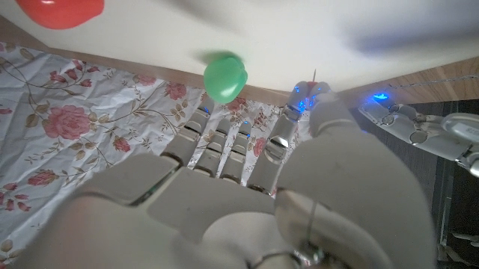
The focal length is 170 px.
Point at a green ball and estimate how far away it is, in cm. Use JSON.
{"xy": [225, 78], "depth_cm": 27.3}
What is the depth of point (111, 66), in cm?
43.2
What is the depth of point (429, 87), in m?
0.378
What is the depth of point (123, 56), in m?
0.318
